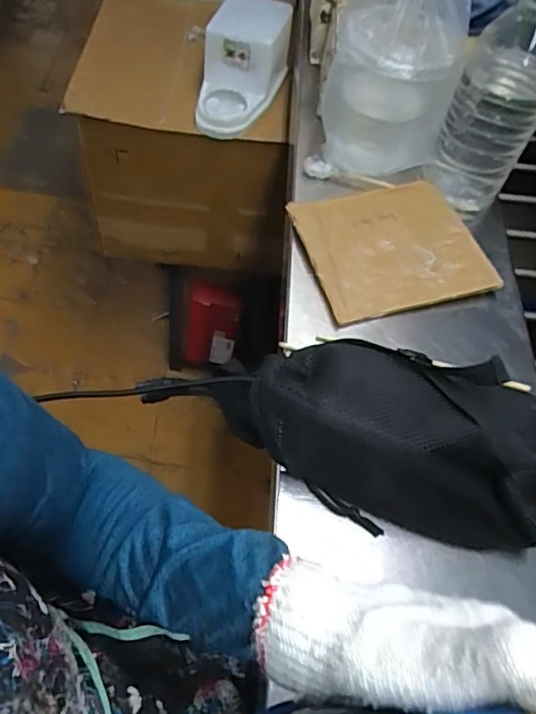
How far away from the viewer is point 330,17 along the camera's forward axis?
773mm

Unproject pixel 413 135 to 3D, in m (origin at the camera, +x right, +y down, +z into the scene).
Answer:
(0.156, -0.242, 0.666)

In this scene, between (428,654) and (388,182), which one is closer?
(428,654)

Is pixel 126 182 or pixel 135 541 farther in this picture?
pixel 126 182

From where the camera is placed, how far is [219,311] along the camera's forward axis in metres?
1.21

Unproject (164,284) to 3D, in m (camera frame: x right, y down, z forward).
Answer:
(-0.284, -0.194, 1.530)

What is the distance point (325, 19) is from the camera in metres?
0.78

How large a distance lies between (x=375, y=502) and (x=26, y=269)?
56.18 inches

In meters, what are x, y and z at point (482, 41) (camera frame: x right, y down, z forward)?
(0.208, -0.310, 0.610)

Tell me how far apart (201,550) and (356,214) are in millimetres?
456

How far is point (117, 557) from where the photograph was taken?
0.31 meters

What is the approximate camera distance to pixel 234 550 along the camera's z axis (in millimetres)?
278

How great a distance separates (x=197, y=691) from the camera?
0.41m

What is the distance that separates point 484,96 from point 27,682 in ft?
2.10

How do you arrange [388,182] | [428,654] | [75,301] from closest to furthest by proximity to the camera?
[428,654] → [388,182] → [75,301]

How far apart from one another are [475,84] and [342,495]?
1.416 feet

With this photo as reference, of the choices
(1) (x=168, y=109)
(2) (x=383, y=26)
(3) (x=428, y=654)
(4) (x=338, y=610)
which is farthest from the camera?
(1) (x=168, y=109)

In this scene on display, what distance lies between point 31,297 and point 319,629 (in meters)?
1.53

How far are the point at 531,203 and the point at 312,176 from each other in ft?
0.98

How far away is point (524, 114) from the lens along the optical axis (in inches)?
24.01

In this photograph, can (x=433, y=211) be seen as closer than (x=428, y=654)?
No

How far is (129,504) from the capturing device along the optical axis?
0.32 m

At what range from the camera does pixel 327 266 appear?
0.60 m
